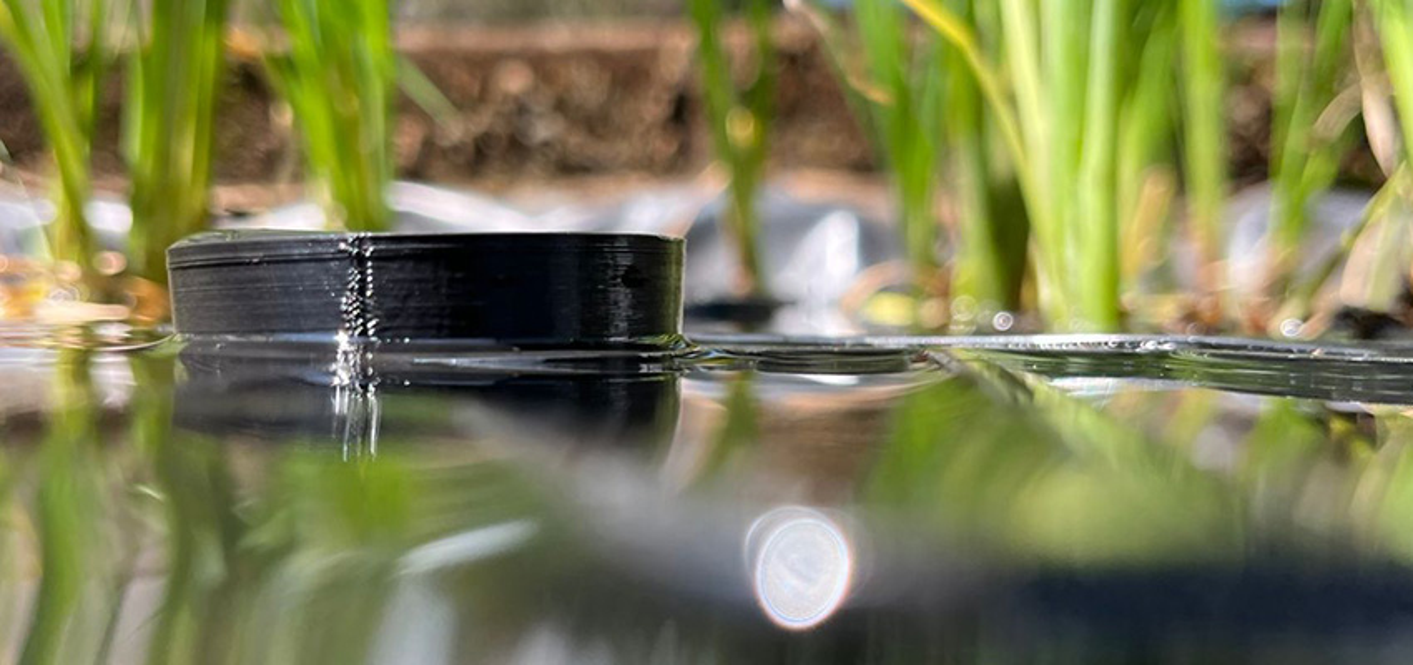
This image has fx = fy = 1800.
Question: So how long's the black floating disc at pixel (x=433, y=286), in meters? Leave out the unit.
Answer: 0.058

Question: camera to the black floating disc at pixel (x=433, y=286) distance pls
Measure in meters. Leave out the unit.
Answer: 0.204

